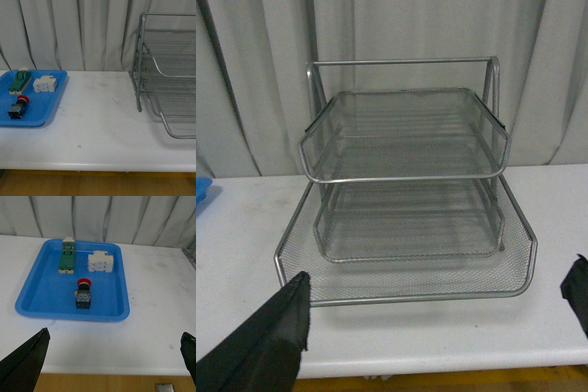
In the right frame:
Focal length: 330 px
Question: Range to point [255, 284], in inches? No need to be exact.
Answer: Approximately 18 in

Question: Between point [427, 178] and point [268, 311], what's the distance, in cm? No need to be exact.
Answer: Approximately 32 cm

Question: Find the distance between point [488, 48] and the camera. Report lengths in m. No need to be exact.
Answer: Approximately 0.62 m

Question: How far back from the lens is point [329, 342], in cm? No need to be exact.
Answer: Approximately 37 cm

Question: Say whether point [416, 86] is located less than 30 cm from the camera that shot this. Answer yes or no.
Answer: No

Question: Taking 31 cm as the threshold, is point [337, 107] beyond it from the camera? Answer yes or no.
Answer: Yes

